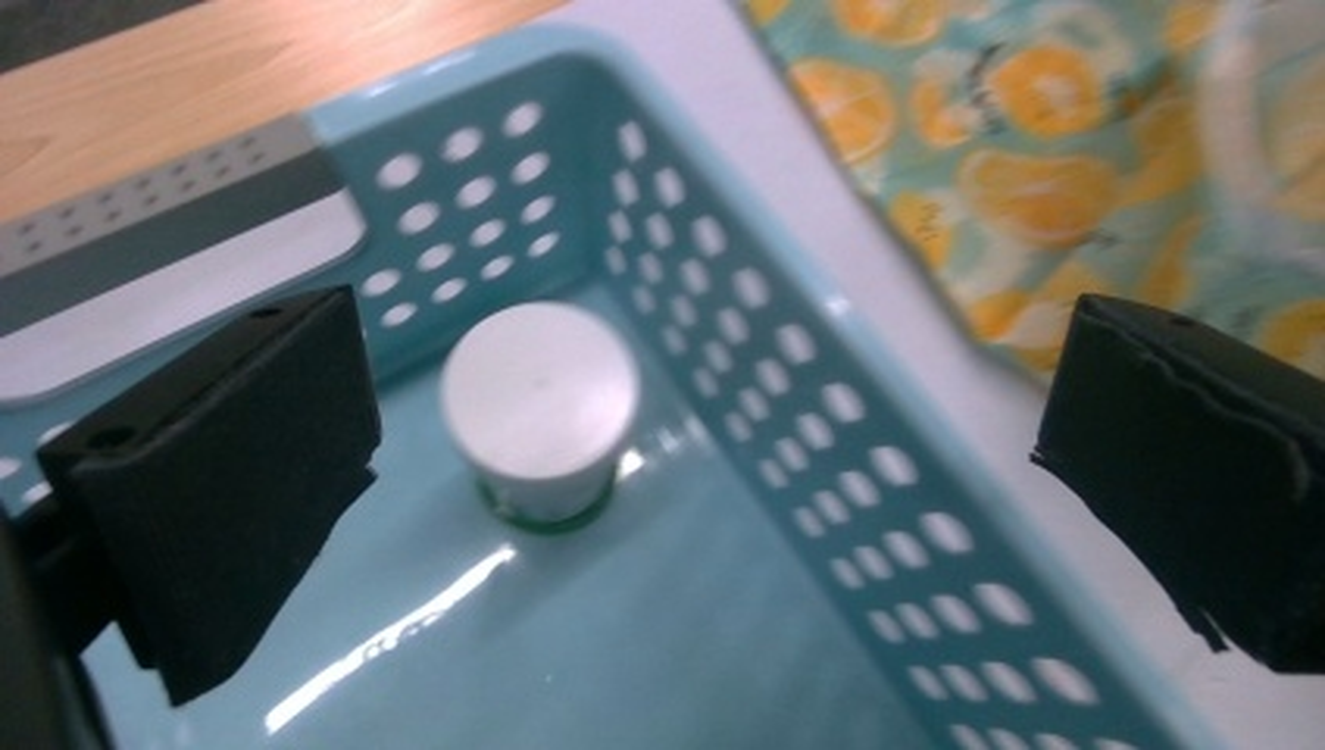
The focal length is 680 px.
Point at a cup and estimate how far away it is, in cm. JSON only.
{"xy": [539, 410], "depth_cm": 14.0}
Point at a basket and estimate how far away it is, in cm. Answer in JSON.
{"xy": [751, 389], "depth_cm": 16.2}
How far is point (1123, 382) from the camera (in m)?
0.07
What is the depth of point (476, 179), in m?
0.16
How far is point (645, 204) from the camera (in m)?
0.16
